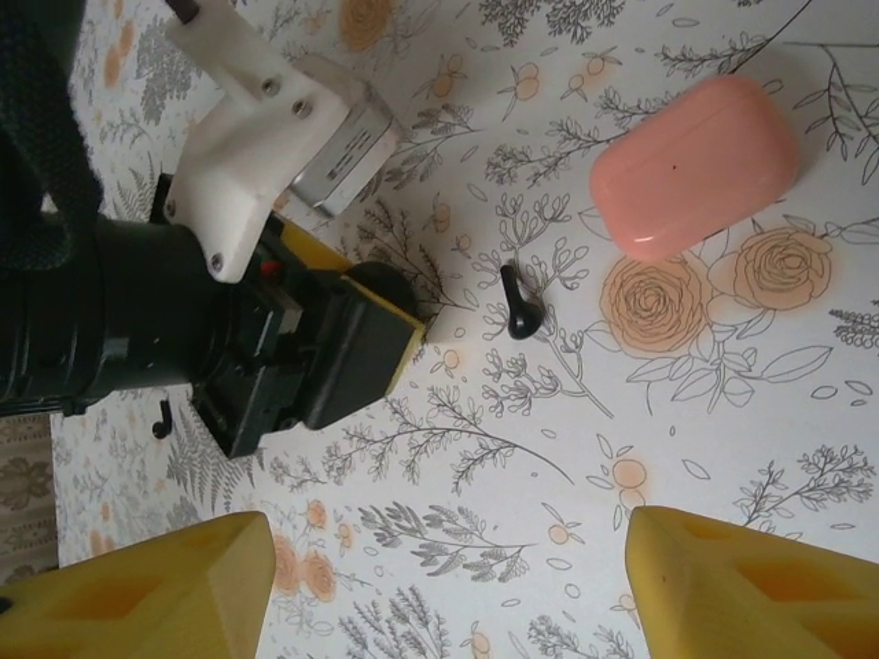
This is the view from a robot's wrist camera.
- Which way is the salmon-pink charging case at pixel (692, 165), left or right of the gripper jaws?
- My answer: right.
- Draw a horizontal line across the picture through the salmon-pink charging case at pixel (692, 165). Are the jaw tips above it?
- No.
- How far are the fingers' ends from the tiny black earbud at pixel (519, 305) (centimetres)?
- About 13.5cm.
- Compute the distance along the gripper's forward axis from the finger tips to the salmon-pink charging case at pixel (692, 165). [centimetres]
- 10.1cm more.
